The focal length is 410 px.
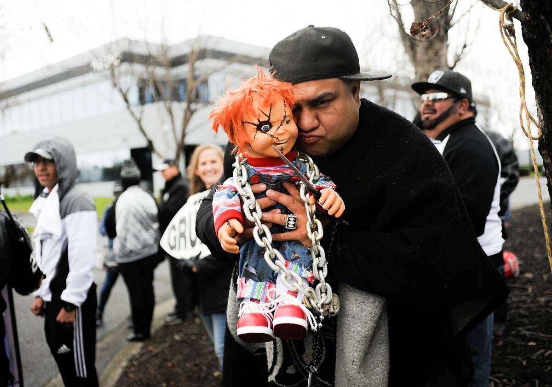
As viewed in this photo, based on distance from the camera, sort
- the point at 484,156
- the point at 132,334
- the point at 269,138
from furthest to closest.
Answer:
the point at 132,334, the point at 484,156, the point at 269,138

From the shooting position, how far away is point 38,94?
32250 millimetres

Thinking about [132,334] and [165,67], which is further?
[165,67]

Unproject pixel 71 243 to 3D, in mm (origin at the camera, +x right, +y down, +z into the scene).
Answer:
(-1538, 378, 3047)

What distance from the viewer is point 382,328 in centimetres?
169

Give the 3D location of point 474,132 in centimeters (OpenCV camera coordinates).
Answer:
(148, -45, 302)

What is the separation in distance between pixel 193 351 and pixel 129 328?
1.46 metres

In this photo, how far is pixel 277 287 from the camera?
1632mm

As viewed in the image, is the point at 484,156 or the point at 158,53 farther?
the point at 158,53

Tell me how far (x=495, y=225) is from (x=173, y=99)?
10495mm

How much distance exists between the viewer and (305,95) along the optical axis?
1.67 metres

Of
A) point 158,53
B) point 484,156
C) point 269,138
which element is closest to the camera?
point 269,138

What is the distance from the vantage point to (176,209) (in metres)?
5.37

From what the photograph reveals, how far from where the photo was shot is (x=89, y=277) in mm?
3115

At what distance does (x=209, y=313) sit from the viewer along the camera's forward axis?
11.8 ft

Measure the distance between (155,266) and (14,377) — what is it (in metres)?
2.60

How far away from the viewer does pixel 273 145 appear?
1.62 m

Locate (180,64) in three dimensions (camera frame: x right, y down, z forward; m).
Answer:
(-2.81, -3.78, 11.89)

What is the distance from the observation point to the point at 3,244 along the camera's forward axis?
97.3 inches

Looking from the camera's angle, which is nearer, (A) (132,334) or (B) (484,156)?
(B) (484,156)

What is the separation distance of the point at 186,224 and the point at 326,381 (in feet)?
5.80

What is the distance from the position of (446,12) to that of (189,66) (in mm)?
7154

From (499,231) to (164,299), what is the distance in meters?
5.59
